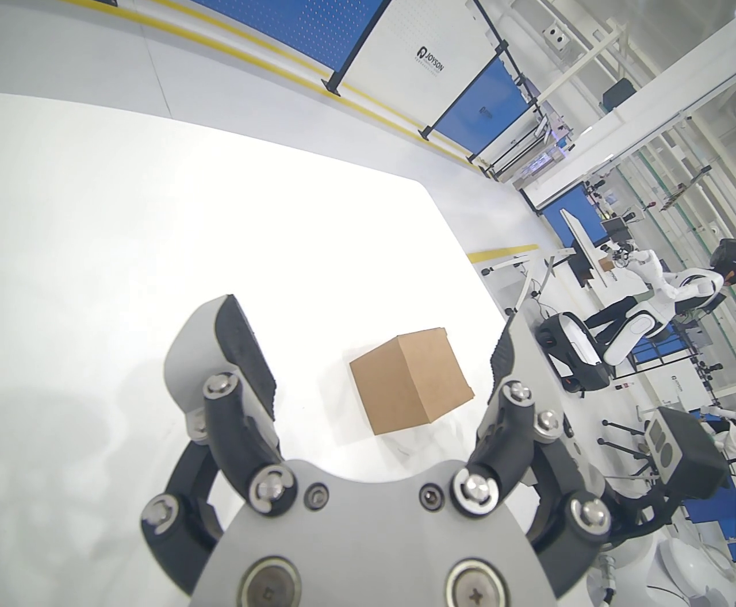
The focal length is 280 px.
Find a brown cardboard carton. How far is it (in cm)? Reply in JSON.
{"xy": [410, 380], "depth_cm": 24.7}
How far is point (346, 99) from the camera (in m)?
2.228
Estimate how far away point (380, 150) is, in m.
2.283
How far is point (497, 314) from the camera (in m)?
0.625
